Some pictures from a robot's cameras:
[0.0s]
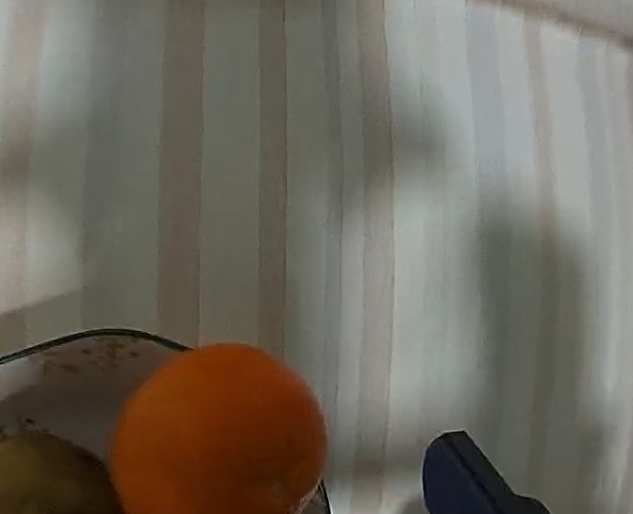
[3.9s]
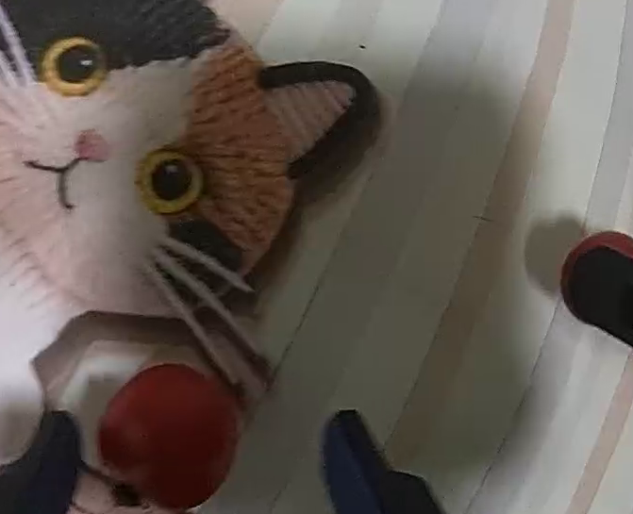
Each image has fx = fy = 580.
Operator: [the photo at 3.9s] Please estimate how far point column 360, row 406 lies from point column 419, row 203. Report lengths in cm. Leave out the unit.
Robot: 5.9
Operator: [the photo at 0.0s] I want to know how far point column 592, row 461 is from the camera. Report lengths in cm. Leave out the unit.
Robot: 28.2
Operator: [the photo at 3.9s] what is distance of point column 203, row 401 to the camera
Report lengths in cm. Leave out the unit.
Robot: 12.1
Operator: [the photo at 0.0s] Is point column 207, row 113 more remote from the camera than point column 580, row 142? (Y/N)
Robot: N
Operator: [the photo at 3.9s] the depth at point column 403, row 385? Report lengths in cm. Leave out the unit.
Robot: 15.9
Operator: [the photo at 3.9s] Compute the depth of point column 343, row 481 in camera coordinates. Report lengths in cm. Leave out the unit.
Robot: 10.3
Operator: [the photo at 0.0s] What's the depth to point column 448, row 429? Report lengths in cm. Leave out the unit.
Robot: 24.9
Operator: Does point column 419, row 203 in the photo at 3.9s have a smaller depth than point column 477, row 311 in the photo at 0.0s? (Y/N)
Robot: Y
